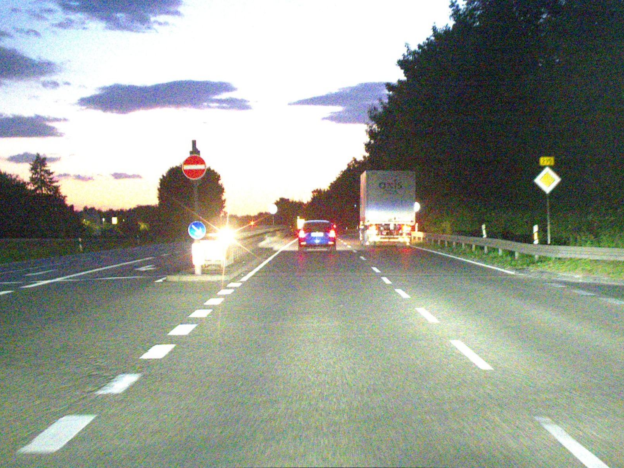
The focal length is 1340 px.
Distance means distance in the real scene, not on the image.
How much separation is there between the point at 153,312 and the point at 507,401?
12807 millimetres

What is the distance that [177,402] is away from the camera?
11907mm

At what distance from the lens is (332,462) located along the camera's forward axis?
899 centimetres

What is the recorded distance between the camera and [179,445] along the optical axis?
380 inches

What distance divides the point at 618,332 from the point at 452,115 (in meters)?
37.8

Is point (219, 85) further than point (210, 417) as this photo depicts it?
Yes

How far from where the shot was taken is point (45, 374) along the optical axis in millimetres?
14102

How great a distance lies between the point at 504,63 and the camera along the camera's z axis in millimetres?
55306

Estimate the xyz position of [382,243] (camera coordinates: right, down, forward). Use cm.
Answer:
(358, 48, 6753)

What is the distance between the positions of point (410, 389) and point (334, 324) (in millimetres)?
7907

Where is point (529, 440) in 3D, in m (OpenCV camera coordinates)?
(1.60, 1.50, 9.80)

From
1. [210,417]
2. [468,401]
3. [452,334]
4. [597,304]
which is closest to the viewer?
[210,417]

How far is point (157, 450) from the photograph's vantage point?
9421 millimetres

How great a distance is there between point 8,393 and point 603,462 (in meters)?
6.01

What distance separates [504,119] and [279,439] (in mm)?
45734

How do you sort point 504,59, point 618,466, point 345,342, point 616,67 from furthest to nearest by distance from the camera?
1. point 504,59
2. point 616,67
3. point 345,342
4. point 618,466

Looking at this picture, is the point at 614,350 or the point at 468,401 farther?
the point at 614,350

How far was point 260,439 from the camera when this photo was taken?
390 inches

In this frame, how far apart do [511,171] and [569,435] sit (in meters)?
49.1

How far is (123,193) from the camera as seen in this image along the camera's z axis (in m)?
32.5

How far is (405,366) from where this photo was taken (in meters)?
14.7

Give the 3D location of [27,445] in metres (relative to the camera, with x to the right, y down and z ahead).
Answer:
(-2.05, 1.51, 9.68)

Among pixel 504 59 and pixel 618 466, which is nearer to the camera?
pixel 618 466
